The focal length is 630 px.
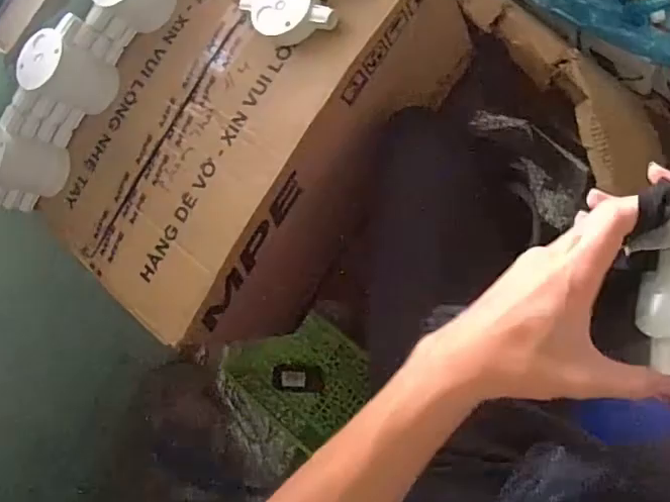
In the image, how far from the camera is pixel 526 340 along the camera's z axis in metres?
0.353

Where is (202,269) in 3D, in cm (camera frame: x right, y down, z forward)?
(-13.3, 1.7, 61.3)

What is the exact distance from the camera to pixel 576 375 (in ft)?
1.137

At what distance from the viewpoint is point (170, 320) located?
618 mm

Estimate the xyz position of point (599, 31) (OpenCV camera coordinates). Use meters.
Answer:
(0.342, -0.304, 0.751)

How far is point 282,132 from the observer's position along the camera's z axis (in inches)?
23.42

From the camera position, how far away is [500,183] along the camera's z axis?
107.0cm

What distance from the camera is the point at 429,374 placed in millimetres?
378

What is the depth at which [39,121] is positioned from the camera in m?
0.625

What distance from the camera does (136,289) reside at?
2.089ft

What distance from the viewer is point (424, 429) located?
37.6cm
